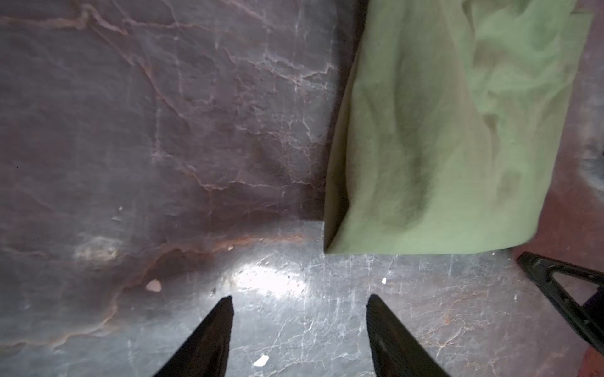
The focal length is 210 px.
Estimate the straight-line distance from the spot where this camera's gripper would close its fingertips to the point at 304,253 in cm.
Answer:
4.2

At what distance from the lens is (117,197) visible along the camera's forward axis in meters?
0.093

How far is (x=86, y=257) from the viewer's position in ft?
0.301

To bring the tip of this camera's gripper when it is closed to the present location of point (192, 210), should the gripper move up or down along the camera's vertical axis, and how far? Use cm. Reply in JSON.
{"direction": "up", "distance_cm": 4.0}

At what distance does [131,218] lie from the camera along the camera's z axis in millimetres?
96

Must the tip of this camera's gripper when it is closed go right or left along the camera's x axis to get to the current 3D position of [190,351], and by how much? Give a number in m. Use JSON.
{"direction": "left", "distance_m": 0.033}

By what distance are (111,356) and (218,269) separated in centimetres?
5.9

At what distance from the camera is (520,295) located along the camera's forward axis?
270 millimetres

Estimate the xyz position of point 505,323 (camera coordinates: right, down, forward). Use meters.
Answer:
(0.258, 0.160, 0.264)

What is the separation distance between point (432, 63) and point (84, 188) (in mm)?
170

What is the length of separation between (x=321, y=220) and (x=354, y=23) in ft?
0.371

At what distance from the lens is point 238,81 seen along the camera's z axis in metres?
0.106

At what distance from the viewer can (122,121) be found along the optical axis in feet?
0.296

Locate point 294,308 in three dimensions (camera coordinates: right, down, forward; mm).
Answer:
(-3, 74, 138)

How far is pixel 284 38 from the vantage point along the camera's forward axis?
11.2 centimetres

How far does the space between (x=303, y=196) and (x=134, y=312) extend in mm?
100

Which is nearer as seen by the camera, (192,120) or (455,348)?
(192,120)

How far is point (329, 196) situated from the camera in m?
0.133

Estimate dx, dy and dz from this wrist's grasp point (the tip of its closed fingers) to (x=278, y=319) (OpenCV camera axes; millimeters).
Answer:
(-13, 27, 40)

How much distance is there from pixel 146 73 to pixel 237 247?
87mm

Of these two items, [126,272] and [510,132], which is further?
[510,132]

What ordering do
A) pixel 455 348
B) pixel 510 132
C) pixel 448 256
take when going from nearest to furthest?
pixel 510 132
pixel 448 256
pixel 455 348

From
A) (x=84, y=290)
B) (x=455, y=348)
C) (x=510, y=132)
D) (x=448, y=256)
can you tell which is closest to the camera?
(x=84, y=290)

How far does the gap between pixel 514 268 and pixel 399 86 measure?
0.929 feet

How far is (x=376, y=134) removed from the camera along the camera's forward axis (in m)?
0.124

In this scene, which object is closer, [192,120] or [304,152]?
[192,120]

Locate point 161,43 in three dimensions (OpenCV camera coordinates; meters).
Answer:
(-0.060, -0.058, 0.092)
